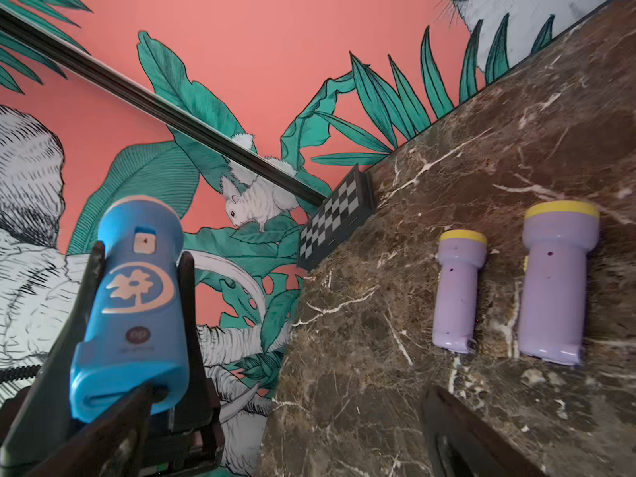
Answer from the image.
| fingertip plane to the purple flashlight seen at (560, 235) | 13 cm |
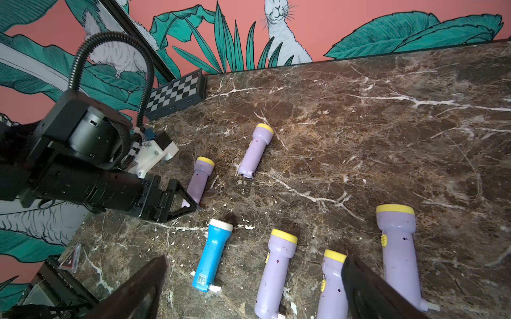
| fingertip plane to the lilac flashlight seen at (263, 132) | 34 cm |
